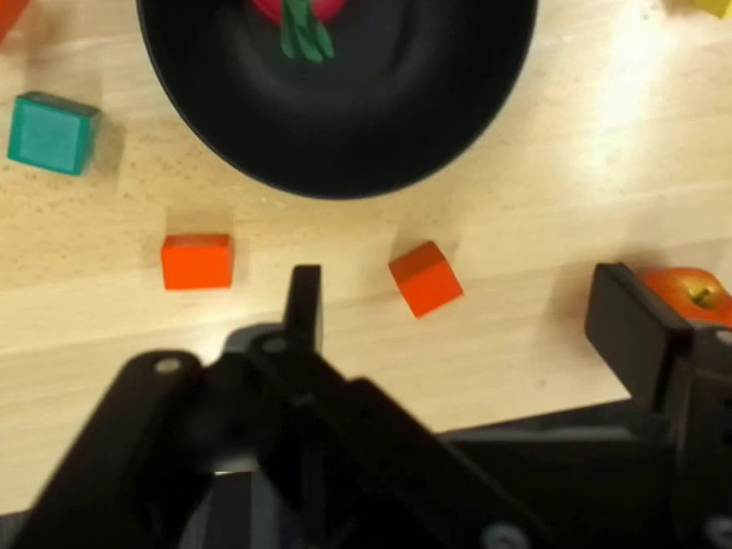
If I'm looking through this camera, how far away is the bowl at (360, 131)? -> Approximately 32.5 centimeters
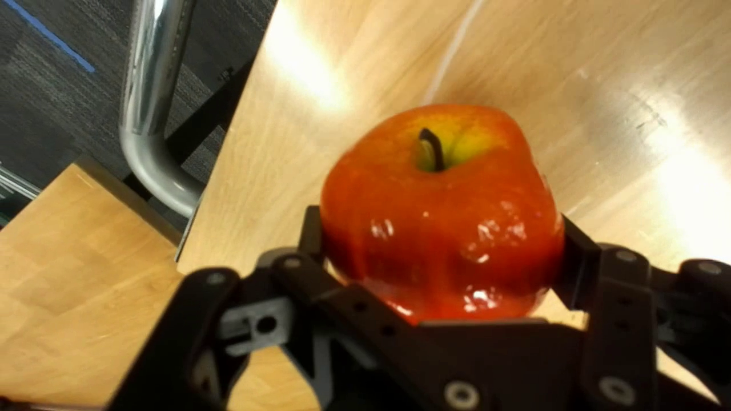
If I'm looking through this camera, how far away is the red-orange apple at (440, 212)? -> Approximately 11.9 centimeters
